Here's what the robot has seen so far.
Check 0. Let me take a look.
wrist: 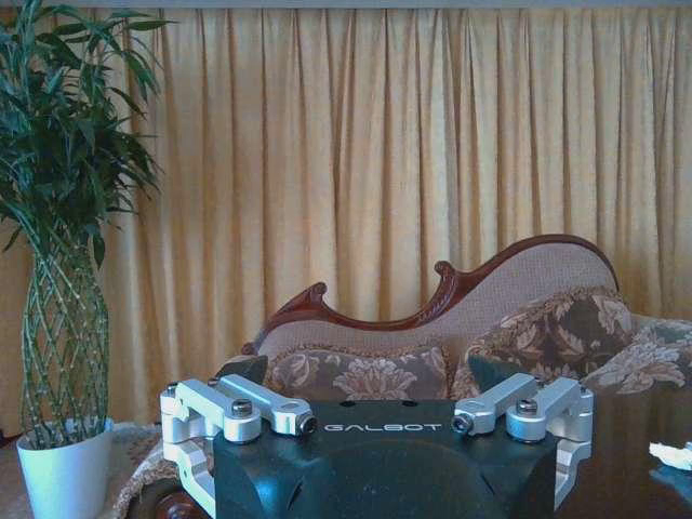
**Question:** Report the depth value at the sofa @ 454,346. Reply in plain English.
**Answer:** Depth: 1.77m.

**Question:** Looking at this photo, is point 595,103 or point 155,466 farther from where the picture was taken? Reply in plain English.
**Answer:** Point 595,103 is more distant.

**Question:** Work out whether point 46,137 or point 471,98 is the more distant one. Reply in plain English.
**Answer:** That would be point 471,98.

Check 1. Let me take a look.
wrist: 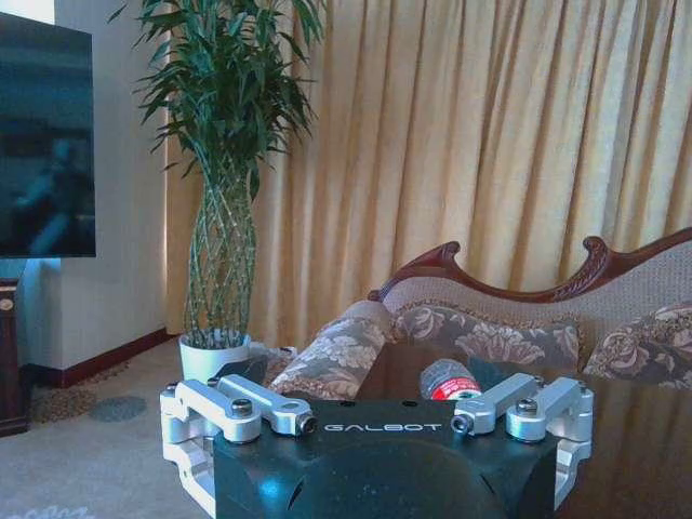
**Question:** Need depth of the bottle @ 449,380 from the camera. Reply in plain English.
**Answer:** The depth is 0.47m.

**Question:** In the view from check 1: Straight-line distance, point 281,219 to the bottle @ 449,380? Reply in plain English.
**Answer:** I get 2.18m.

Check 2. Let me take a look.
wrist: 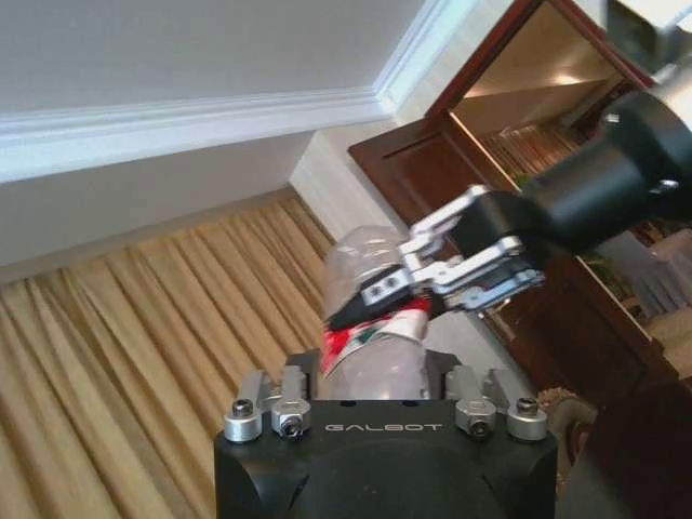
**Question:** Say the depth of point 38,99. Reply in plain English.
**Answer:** Roughly 1.49m from the viewpoint.

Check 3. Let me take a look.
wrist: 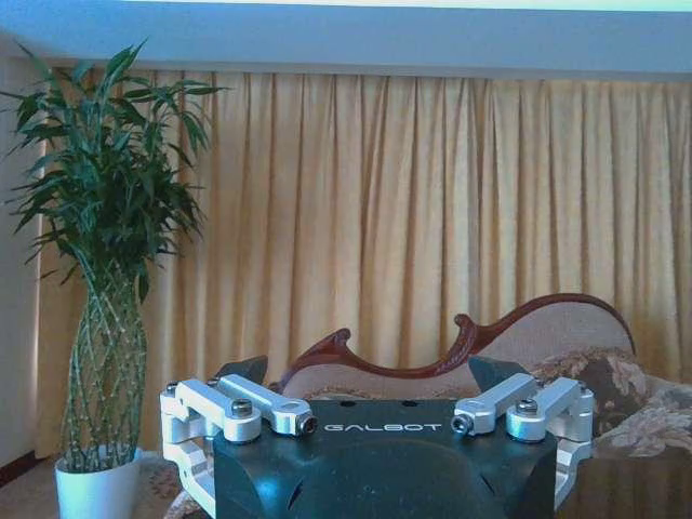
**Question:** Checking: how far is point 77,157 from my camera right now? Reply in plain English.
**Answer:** I'd say 1.73m.

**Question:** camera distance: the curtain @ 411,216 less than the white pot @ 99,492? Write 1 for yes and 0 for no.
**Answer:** 0

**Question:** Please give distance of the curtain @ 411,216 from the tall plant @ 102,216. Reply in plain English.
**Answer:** My estimate is 1.61m.

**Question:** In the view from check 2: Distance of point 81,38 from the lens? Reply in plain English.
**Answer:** Point 81,38 sits about 1.40m away.

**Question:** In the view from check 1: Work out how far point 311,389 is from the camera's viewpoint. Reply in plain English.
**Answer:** 1.04m or so.

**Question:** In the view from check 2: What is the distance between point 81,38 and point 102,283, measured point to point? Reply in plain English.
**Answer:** I'd say 1.22m.

